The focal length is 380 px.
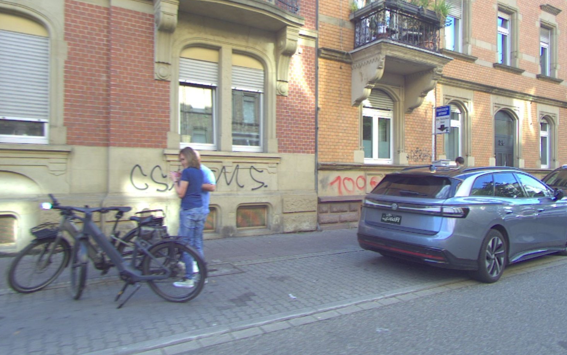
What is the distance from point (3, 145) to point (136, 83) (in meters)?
2.31

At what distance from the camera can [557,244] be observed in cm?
684

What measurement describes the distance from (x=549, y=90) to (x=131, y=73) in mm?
15862

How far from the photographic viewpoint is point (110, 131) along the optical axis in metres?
6.63

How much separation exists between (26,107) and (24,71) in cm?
57

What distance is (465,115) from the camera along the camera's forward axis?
12.5 metres

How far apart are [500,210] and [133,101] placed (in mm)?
6181

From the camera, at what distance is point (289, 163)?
8.67 meters

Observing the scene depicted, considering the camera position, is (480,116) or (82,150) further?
(480,116)

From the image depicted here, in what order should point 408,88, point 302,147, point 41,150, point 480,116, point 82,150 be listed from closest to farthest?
point 41,150
point 82,150
point 302,147
point 408,88
point 480,116

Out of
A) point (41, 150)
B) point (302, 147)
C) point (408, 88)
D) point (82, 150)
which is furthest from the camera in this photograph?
point (408, 88)

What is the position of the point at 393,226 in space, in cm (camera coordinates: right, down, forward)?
(154, 67, 544)

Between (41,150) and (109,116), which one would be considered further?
(109,116)

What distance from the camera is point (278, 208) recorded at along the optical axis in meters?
8.43

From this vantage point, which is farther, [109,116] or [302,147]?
[302,147]

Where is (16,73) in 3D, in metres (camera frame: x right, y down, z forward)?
(-4.41, -1.65, 6.12)

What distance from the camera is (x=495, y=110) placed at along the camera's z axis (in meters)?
13.9

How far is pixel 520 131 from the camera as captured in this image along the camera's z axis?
14.2m

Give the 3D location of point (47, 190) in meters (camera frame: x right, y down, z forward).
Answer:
(-3.93, 0.21, 6.23)

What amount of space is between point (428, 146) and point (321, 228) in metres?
4.48

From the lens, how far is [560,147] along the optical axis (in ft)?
52.4

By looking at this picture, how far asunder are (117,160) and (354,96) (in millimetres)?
5808

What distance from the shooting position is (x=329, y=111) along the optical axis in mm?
9256
